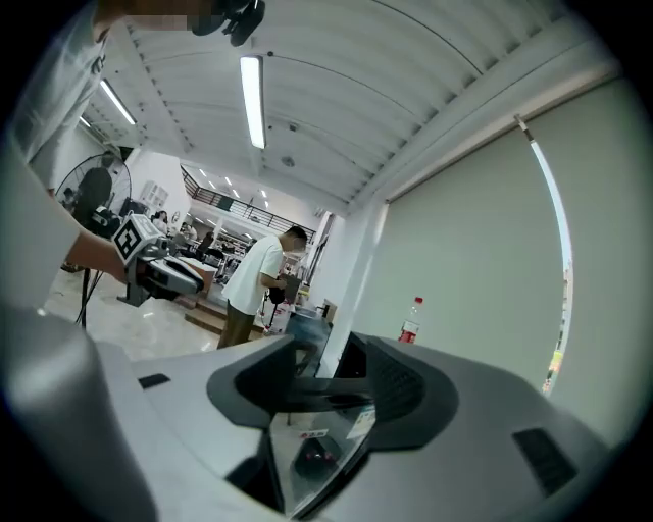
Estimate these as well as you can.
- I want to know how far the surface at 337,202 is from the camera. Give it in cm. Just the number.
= 302.0
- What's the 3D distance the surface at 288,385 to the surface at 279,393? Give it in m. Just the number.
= 0.010
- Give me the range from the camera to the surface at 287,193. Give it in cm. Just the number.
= 276.9
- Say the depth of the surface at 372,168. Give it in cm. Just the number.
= 198.4
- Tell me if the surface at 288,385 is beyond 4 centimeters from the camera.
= yes
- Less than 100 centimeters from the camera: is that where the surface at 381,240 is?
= no
